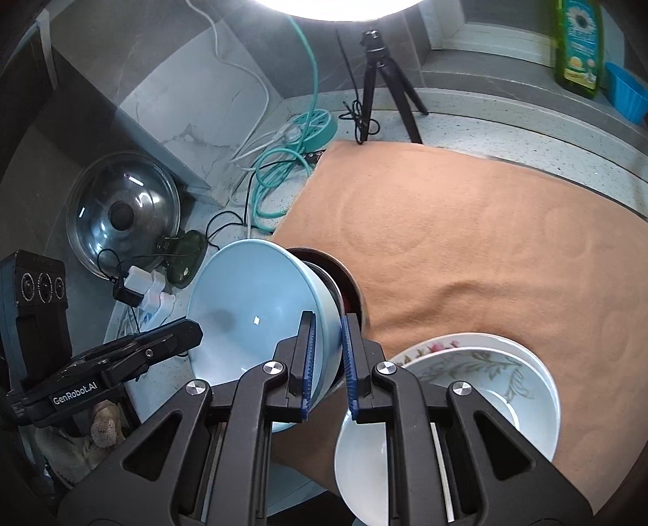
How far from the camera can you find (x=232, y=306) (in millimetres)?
160

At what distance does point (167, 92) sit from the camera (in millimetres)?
317

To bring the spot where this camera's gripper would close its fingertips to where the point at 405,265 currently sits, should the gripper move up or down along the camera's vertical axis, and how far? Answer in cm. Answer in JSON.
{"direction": "up", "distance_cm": 2.8}

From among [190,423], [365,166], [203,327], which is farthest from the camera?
[365,166]

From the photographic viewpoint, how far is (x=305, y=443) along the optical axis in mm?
211

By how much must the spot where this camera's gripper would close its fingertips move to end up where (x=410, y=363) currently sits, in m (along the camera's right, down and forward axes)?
(0.060, 0.040, 0.030)

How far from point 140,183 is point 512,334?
711 millimetres

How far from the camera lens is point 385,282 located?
0.819 ft

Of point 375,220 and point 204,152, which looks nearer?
point 375,220

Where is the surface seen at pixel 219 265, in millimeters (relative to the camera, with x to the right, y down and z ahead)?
(-67, 6, 151)

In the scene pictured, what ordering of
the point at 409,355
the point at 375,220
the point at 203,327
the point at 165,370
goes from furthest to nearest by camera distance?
the point at 165,370 > the point at 375,220 > the point at 409,355 > the point at 203,327

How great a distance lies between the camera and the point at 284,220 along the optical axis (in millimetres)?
336

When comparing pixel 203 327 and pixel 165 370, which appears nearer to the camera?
pixel 203 327

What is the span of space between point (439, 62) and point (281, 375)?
0.488 meters

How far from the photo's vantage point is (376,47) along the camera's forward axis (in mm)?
226

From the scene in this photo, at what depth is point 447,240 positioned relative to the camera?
0.238m

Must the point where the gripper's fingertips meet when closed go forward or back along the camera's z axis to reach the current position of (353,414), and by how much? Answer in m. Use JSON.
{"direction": "back", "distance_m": 0.063}

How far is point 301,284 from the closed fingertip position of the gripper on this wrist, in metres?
0.027

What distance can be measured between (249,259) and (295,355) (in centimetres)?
7.8

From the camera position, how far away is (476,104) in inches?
11.81

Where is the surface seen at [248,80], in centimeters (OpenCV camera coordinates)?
(-17.2, -39.2, 43.9)

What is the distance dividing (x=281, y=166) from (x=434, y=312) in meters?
0.387

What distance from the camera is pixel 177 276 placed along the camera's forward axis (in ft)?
1.493

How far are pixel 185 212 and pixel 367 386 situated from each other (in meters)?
0.638

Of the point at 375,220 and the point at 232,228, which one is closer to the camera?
the point at 375,220

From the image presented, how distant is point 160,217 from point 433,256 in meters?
0.565

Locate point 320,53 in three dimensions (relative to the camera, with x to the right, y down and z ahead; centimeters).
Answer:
(-0.8, -38.9, 36.2)
